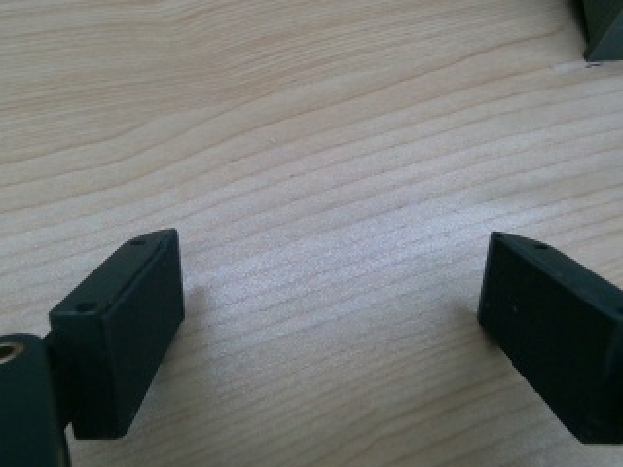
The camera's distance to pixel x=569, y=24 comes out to 165 mm.
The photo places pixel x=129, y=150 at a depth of 130 mm.
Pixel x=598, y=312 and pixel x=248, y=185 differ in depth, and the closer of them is pixel x=598, y=312.
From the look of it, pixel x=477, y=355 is 106 mm from the camera.
